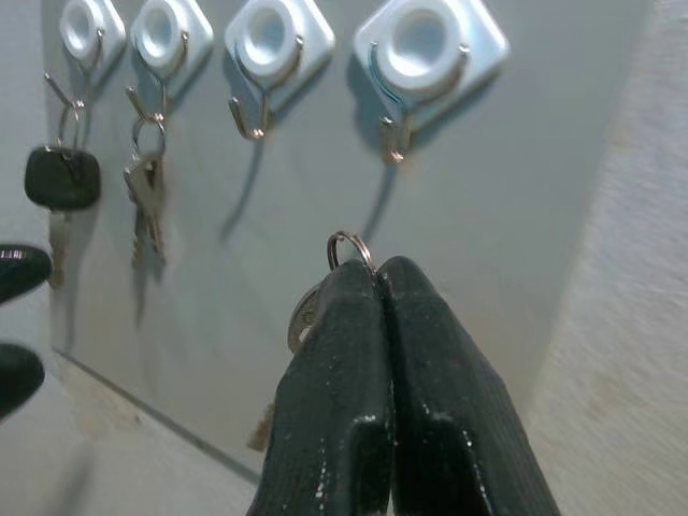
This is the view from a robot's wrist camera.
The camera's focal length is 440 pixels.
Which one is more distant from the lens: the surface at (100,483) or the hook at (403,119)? I'd go with the surface at (100,483).
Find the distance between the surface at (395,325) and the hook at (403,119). About 4 inches apart.
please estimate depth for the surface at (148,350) The surface at (148,350) sits about 10 inches away.
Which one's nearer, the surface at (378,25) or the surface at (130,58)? Should be the surface at (378,25).
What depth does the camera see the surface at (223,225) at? It's roughly 8 inches from the lens.
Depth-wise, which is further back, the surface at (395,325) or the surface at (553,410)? It's the surface at (553,410).
